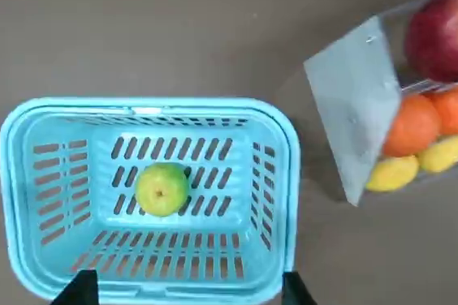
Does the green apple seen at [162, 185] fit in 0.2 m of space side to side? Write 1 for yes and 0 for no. 1
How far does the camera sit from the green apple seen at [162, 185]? 0.450 m.
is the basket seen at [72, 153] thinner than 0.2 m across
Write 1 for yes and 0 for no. 0
